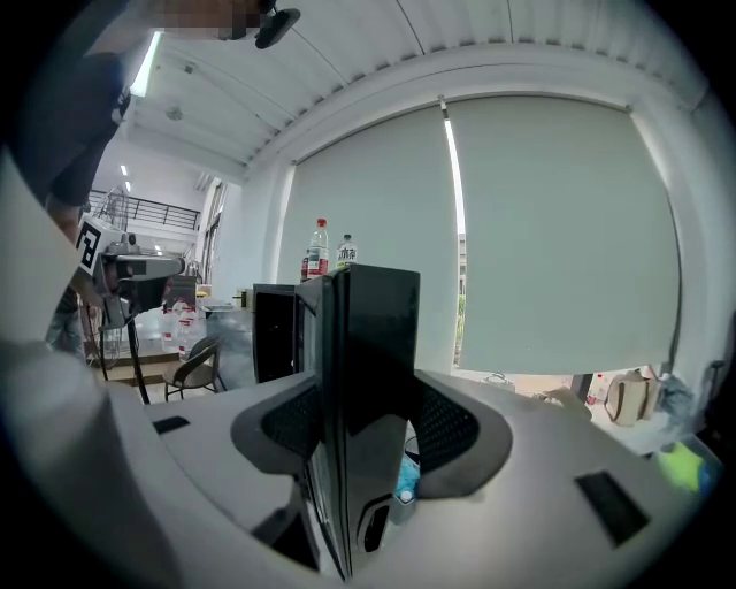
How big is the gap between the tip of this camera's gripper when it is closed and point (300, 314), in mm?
337

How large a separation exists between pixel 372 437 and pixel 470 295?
0.977 metres

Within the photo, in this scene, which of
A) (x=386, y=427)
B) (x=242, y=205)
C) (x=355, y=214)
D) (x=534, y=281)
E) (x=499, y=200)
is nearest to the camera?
(x=386, y=427)

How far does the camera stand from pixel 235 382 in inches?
51.49

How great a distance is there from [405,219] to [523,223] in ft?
2.355

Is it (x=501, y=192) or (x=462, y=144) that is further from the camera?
(x=462, y=144)

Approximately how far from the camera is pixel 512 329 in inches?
30.35

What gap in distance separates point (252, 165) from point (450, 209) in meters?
2.760

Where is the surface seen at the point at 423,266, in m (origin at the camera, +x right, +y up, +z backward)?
(0.317, 0.126, -1.039)

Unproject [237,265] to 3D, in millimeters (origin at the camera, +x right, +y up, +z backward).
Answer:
(-1813, 292, -1994)

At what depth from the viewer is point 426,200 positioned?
1035 mm

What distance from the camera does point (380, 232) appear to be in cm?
119.7

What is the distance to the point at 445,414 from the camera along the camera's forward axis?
71 millimetres

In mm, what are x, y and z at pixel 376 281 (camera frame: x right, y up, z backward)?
(2, 3, -87)

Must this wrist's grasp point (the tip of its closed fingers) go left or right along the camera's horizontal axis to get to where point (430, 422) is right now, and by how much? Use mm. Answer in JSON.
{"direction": "right", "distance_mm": 40}

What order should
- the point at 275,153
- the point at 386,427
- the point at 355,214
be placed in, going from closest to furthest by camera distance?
1. the point at 386,427
2. the point at 355,214
3. the point at 275,153

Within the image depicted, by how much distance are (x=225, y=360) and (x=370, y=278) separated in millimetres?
1924

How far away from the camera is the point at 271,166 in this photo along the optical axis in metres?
1.737

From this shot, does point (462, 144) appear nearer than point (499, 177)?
No

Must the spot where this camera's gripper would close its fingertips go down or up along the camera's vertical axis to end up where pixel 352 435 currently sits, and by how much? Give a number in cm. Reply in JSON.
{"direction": "down", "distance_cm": 3.5}

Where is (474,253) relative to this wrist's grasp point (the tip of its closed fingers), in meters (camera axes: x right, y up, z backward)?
(0.582, 0.240, -0.783)

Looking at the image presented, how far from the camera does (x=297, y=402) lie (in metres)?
0.073

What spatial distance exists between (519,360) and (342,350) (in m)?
1.106

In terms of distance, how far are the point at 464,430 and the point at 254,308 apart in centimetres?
73.2

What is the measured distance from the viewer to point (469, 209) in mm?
899

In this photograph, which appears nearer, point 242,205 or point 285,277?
point 285,277

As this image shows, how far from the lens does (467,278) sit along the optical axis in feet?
2.974
